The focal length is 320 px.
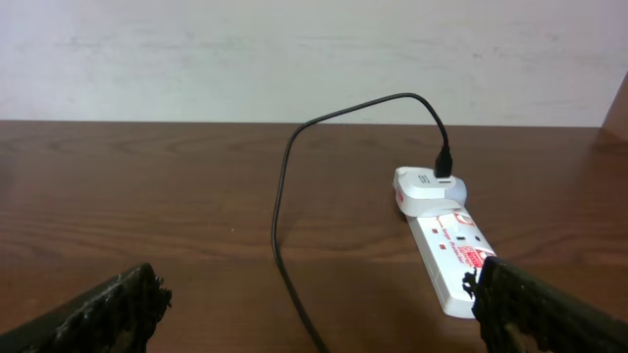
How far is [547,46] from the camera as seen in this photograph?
53.5 cm

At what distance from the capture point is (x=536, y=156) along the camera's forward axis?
495 mm

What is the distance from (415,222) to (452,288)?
3.72 inches

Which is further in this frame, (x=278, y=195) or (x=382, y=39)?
(x=382, y=39)

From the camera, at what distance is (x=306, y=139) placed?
557mm

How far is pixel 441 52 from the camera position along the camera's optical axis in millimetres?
542

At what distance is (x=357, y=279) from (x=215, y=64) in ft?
1.461

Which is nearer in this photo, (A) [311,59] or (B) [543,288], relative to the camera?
(B) [543,288]

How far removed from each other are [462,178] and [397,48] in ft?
0.819

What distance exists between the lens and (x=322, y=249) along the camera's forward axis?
333 millimetres

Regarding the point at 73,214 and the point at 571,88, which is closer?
the point at 73,214

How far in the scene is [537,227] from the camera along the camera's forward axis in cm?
35.4

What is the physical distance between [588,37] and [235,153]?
61.6 centimetres

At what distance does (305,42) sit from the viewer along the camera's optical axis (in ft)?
1.763

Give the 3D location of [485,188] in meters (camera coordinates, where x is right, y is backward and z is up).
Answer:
(0.232, -0.422, -0.018)

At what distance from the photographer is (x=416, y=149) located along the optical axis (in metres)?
0.522

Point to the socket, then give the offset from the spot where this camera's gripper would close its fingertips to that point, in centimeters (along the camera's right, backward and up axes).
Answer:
(456, 249), offset (13.8, -20.4, -3.6)

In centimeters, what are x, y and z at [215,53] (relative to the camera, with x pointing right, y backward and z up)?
(-16.5, -54.8, 21.0)
